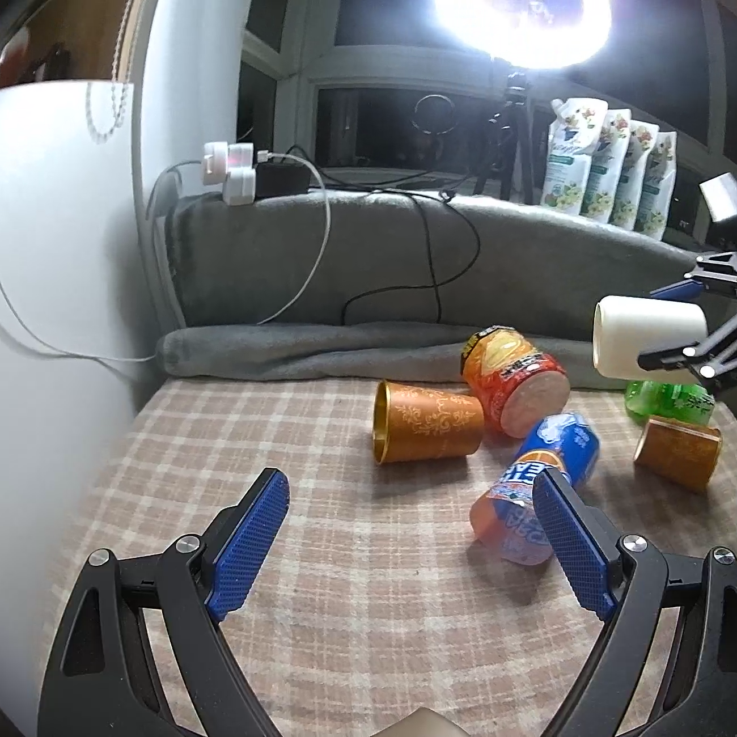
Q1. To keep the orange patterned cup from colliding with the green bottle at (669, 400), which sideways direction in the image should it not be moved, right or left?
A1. right

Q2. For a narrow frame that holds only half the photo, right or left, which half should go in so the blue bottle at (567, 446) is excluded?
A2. left

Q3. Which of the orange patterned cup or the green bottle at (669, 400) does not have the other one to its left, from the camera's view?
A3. the orange patterned cup

